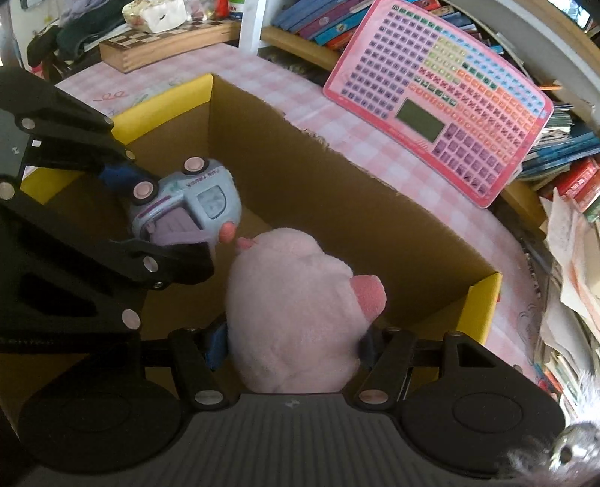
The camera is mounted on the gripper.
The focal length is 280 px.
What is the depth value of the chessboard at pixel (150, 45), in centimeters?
About 36.1 cm
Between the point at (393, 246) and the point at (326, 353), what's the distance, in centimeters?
About 9.7 cm
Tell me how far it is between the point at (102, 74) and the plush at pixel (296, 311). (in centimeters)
About 56.8 cm
